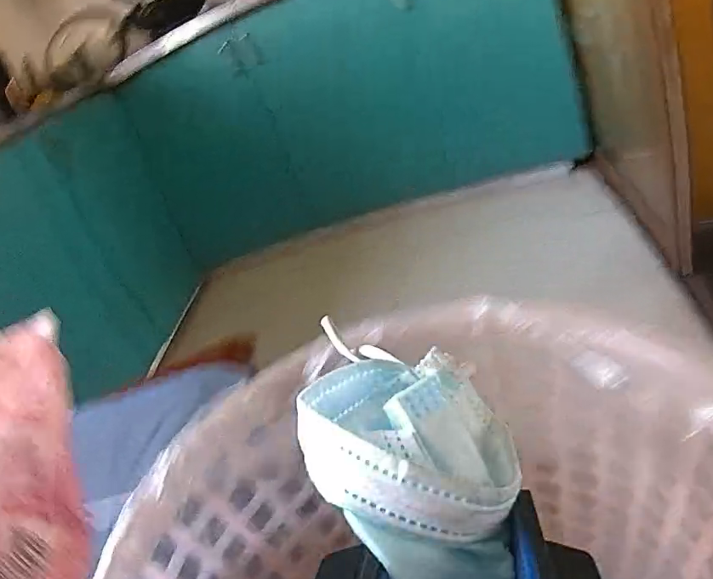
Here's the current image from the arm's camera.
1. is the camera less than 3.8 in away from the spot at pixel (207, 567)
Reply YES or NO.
NO
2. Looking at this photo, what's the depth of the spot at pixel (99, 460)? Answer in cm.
approx. 33.8 cm
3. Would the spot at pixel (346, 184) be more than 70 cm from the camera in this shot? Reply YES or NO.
YES
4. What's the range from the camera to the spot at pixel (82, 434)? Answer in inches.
approx. 14.8 in
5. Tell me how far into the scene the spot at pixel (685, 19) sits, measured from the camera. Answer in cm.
approx. 76.3 cm
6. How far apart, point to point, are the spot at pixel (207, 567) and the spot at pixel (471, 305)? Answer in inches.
approx. 7.0 in
